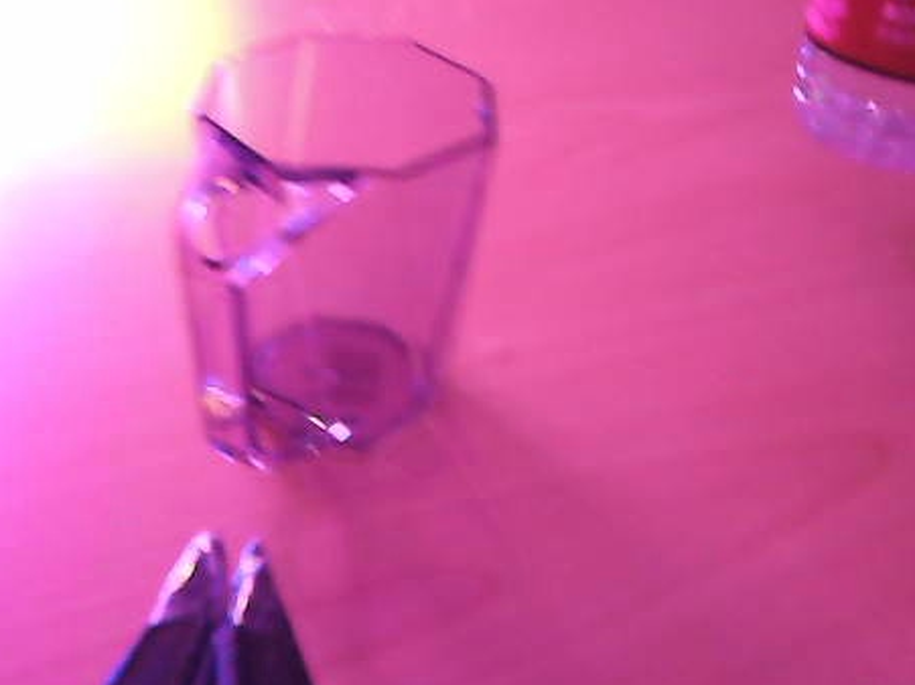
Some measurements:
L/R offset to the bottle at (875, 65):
20 centimeters to the right
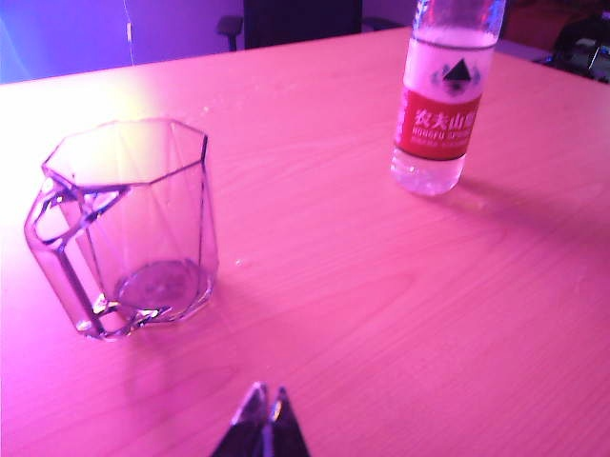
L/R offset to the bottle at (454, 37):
10 centimeters to the right
